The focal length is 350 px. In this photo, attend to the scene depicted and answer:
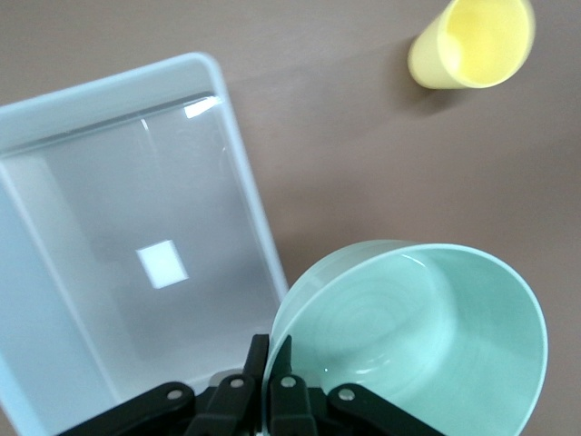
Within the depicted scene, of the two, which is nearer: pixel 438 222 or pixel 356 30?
pixel 356 30

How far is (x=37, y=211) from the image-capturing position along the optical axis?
0.344 meters

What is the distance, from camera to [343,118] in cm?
35.4

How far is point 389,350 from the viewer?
0.629 ft

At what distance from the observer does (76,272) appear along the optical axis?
36.2 centimetres

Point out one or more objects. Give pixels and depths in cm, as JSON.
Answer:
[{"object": "bowl", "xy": [427, 337], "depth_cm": 19.1}]

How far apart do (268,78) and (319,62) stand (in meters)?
0.052

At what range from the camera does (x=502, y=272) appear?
145 mm

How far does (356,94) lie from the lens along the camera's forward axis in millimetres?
350

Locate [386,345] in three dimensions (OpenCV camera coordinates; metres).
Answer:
(0.051, 0.067, 0.191)

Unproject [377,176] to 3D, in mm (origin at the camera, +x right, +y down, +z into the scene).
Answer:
(89, -48, 372)

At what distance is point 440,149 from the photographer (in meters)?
0.372

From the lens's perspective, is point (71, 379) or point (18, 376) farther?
point (71, 379)

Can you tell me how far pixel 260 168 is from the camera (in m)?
0.357

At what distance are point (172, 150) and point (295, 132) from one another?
0.122 meters

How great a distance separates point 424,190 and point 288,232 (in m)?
0.155

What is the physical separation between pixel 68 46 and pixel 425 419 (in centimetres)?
39.9
